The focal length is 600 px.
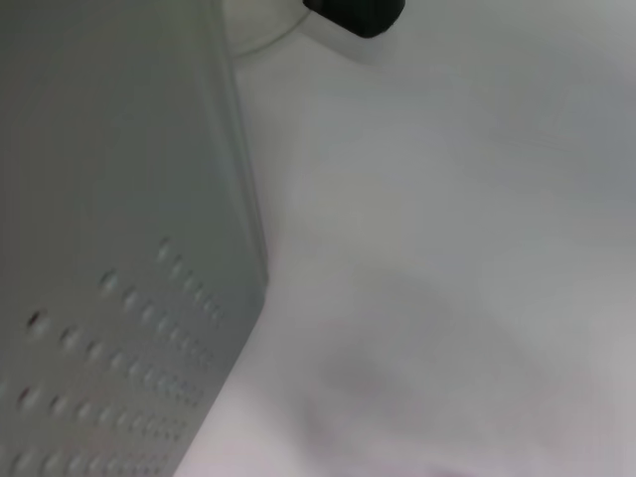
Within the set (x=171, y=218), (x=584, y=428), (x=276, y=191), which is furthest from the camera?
(x=276, y=191)

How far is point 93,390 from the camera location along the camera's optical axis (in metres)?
0.109

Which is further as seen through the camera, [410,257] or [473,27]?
[473,27]

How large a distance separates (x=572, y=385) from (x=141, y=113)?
0.182 meters

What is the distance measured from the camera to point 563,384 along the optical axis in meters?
0.209

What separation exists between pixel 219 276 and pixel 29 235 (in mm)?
74

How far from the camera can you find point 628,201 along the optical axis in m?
0.230

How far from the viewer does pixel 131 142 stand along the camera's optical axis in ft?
0.269

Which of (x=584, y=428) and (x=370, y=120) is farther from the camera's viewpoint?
(x=370, y=120)

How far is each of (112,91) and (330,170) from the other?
170 millimetres

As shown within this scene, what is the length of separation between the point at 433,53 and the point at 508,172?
61 mm

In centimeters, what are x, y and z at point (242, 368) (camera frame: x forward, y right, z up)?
(21.5, -2.4, -4.5)

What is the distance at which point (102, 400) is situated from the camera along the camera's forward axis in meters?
0.115

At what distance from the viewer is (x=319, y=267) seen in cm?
22.6

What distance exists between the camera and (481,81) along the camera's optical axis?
9.85 inches

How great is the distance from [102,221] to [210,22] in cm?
3.5

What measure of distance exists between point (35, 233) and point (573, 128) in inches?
8.72

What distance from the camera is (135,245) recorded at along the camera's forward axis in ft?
0.321

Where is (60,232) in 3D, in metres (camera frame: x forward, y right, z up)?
(0.077, -0.032, 0.001)

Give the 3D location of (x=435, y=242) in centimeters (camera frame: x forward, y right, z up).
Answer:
(22.7, 4.7, 0.0)

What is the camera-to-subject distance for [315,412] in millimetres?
209

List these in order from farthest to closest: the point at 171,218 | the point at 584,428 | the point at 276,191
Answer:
1. the point at 276,191
2. the point at 584,428
3. the point at 171,218
